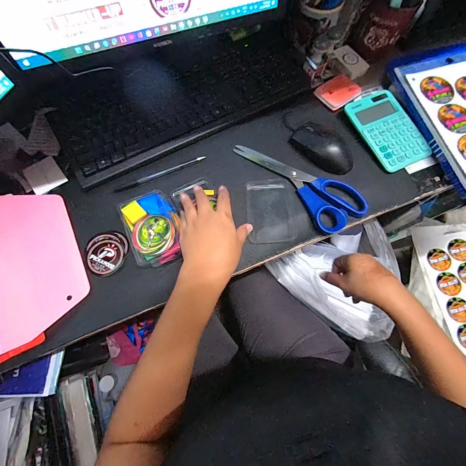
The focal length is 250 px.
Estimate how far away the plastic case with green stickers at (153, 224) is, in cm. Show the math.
Opposite edges: (142, 195), (166, 263)
Actual size across the line of sight: about 10.8 cm
Apparent size = sqrt((166 - 142)^2 + (263 - 195)^2) = 72 px
Depth = focal length * actual size / apparent size = 250 * 10.8 / 72 = 37.5 cm
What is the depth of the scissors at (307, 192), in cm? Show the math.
Opposite edges: (236, 145), (333, 234)
Actual size across the line of sight: about 21.9 cm
Apparent size = sqrt((333 - 236)^2 + (234 - 145)^2) = 132 px
Depth = focal length * actual size / apparent size = 250 * 21.9 / 132 = 41.5 cm
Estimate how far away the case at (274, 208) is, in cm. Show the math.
Opposite edges: (271, 180), (271, 244)
Actual size across the line of sight: about 10.3 cm
Apparent size = 244 - 180 = 64 px
Depth = focal length * actual size / apparent size = 250 * 10.3 / 64 = 40.2 cm
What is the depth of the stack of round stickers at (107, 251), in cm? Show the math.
Opposite edges: (107, 231), (107, 275)
Actual size across the line of sight: about 6.6 cm
Apparent size = 275 - 231 = 44 px
Depth = focal length * actual size / apparent size = 250 * 6.6 / 44 = 37.5 cm
